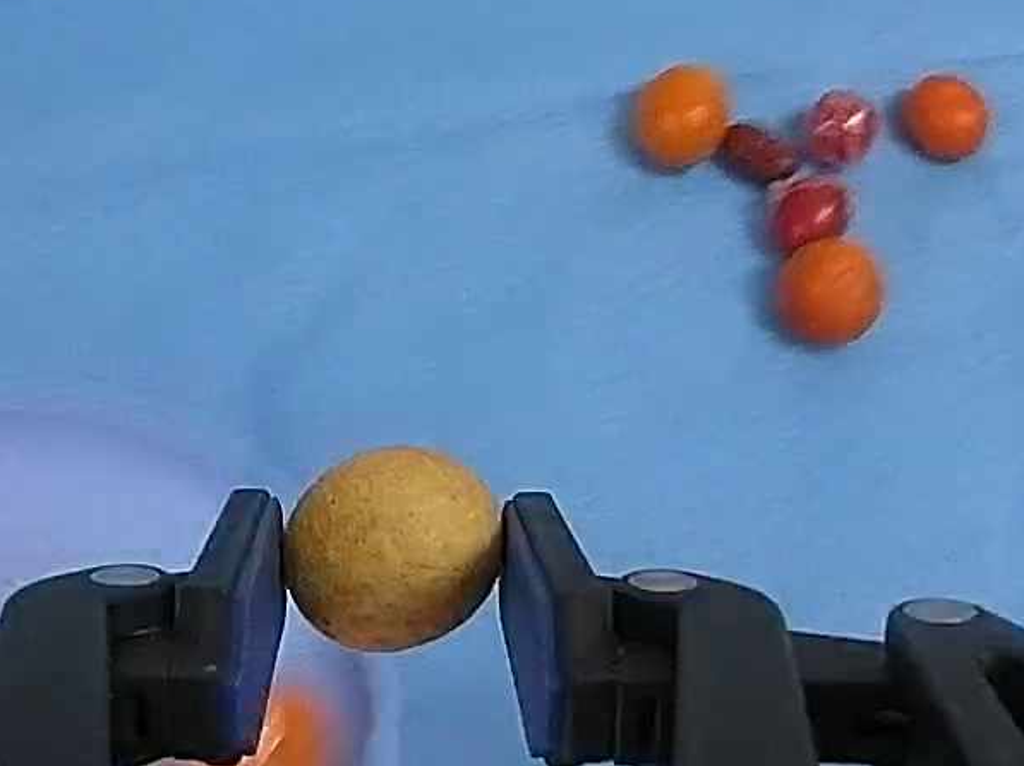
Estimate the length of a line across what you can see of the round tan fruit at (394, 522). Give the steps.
Real size ≈ 2.4 cm
Opposite edges: (394, 448), (394, 652)
Size in the image = 652 − 448 = 204 px
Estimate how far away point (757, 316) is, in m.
0.449
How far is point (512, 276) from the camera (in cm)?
45.0
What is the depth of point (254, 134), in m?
0.481
